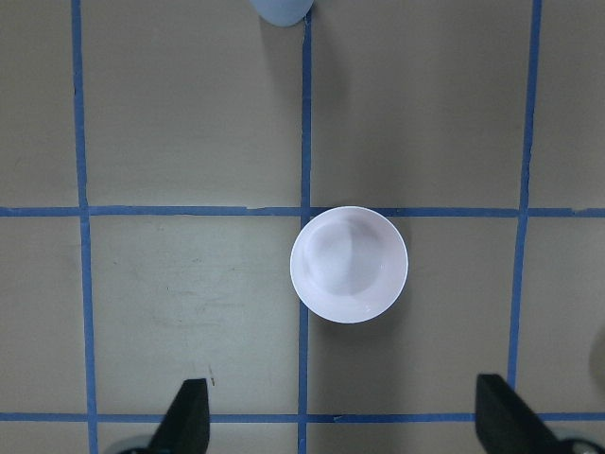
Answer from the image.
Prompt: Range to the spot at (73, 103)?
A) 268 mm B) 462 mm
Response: B)

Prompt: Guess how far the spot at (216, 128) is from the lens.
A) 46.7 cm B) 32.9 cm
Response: A)

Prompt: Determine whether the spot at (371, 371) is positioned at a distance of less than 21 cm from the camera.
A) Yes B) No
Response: B)

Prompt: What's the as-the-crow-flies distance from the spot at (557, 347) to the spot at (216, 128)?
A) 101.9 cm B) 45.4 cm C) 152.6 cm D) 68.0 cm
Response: B)

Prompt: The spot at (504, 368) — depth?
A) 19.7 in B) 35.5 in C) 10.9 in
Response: A)

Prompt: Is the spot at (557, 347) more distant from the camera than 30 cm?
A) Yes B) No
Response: A)

